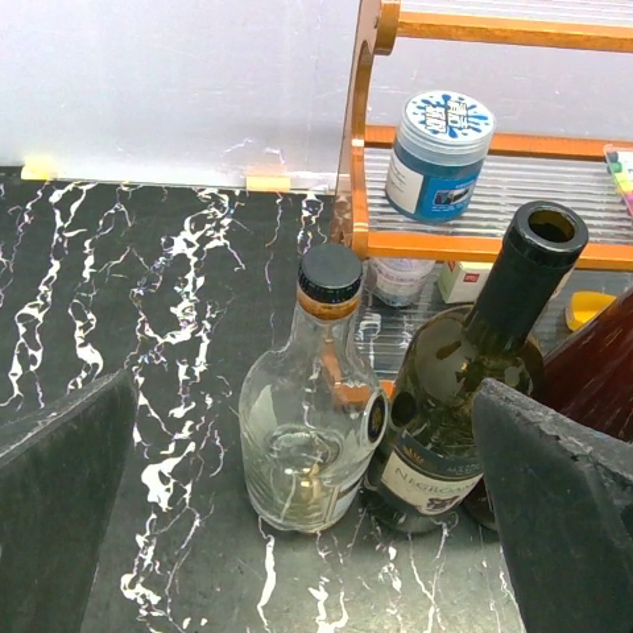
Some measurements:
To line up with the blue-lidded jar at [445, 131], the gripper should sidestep right.
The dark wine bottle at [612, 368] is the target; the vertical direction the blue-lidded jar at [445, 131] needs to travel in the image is down.
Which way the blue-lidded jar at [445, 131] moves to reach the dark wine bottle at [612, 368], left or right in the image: right.
